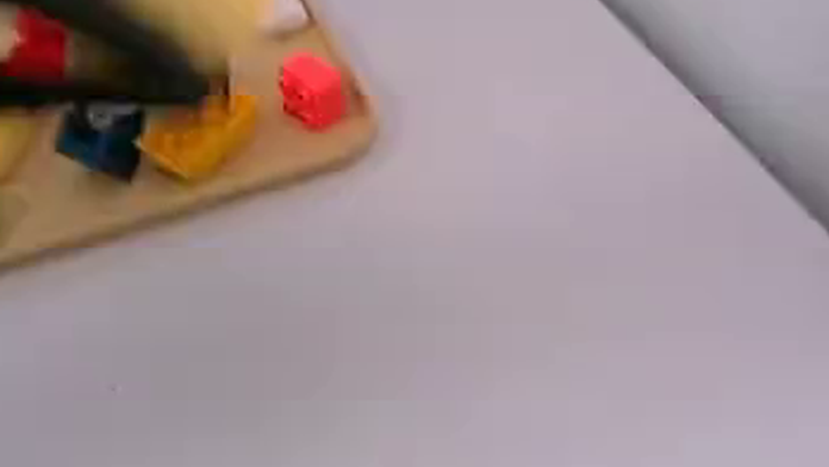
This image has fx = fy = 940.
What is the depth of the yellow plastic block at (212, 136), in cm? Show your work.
True size ≈ 6.0 cm
Edge pixels: (147, 157), (254, 124)
Size in the image = √((254 − 147)² + (157 − 124)²) = 112 px
Distance = focal length × true size ÷ size in the image = 940 × 6.0 ÷ 112 = 50.4 cm
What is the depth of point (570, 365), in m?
0.419
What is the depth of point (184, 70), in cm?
22.9
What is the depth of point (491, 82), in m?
0.557
